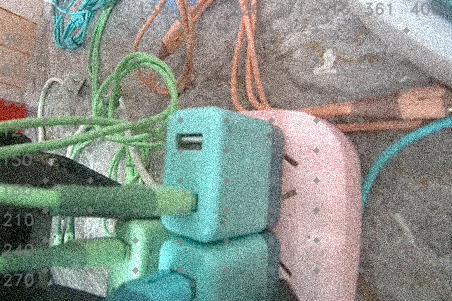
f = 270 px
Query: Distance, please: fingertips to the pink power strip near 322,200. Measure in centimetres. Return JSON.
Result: {"answer_cm": 5.5}
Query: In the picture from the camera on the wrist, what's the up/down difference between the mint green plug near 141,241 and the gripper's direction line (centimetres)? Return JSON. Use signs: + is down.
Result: {"down_cm": -1.2}
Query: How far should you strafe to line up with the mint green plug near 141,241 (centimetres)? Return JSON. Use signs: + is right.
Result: {"right_cm": -2.4}
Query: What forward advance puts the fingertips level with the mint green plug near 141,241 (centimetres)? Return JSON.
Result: {"answer_cm": 1.3}
